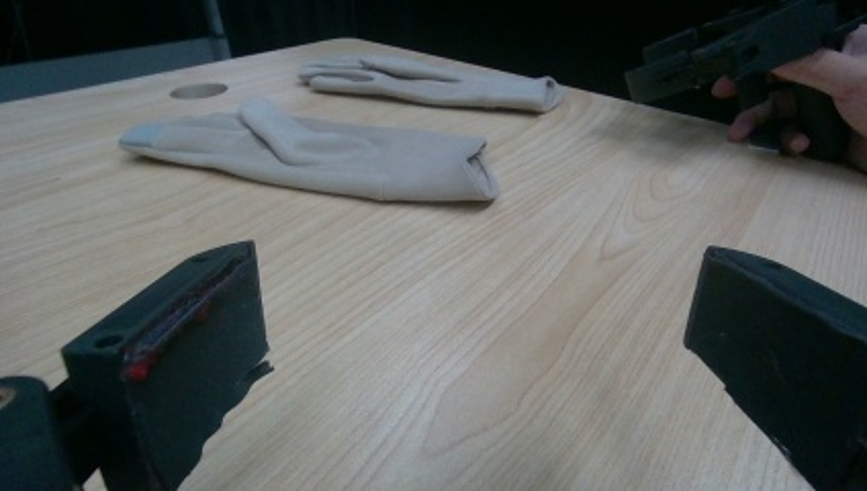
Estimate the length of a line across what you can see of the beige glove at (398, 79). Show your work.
Physical span ≈ 24.2 cm
Opposite edges: (304, 67), (560, 100)
Apparent span = √((560 - 304)² + (100 - 67)²) = 258 px
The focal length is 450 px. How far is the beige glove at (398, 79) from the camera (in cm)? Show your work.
Depth = focal length · physical span / apparent span = 450 · 24.2 / 258 = 42.2 cm
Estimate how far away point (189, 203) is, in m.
0.25
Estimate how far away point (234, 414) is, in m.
0.14
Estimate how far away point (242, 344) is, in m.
0.08
